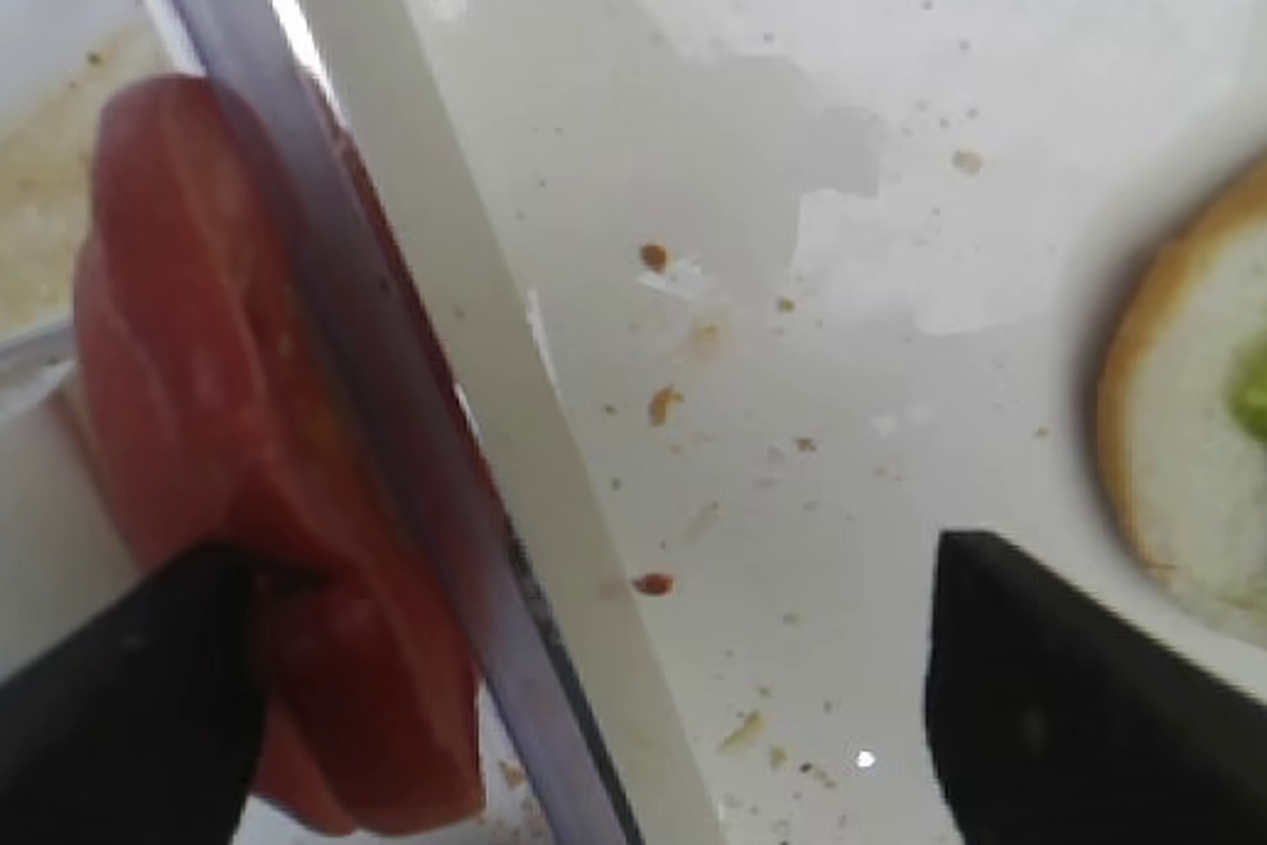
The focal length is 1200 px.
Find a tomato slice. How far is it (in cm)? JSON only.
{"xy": [229, 440], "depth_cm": 11.9}
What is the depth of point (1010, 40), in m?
0.162
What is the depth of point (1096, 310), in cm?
17.7
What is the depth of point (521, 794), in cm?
20.7
